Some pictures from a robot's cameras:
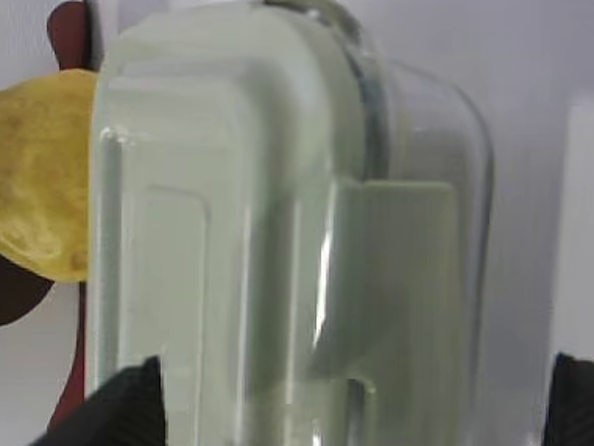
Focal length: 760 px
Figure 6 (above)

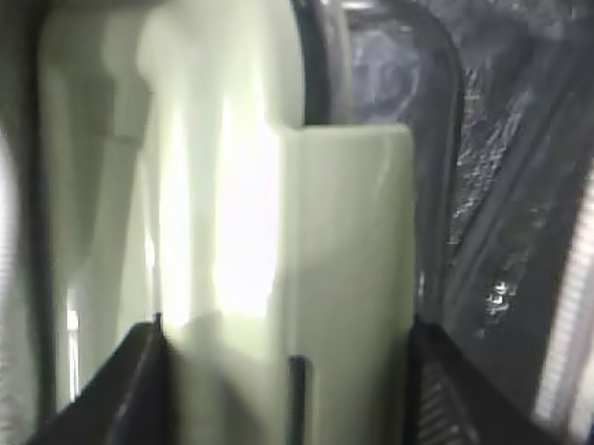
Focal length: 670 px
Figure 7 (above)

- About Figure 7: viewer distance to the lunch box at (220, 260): 3.8 inches
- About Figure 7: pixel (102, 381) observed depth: 3.7 inches
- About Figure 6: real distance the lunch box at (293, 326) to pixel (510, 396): 2.6 inches
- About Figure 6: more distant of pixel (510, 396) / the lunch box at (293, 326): pixel (510, 396)
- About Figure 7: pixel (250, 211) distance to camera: 3.6 inches
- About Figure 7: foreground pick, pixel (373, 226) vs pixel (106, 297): pixel (373, 226)
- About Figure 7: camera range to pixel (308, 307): 3.7 inches
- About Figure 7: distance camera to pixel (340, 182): 3.6 inches
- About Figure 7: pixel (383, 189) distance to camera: 3.7 inches
